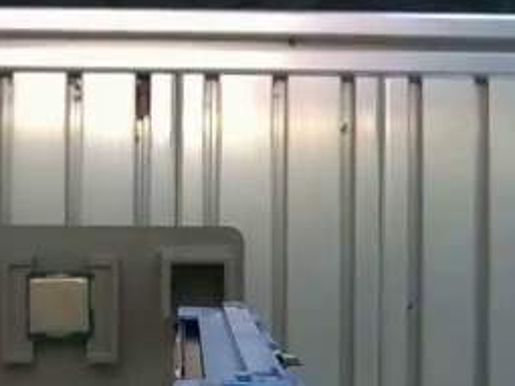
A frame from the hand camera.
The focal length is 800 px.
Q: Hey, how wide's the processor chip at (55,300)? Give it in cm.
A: 3.3 cm.
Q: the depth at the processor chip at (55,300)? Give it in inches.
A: 17.4 in.
